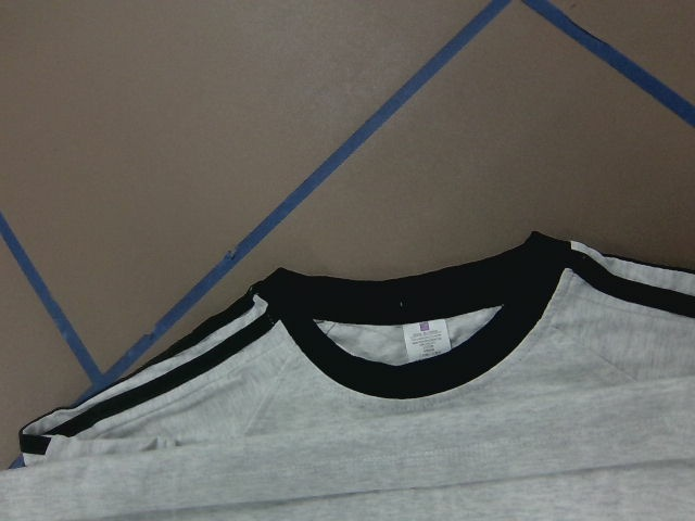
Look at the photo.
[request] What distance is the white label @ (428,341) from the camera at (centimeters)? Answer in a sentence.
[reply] It's roughly 30.2 centimeters from the lens.
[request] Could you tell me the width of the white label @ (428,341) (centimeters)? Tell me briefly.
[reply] Close to 2.6 centimeters.
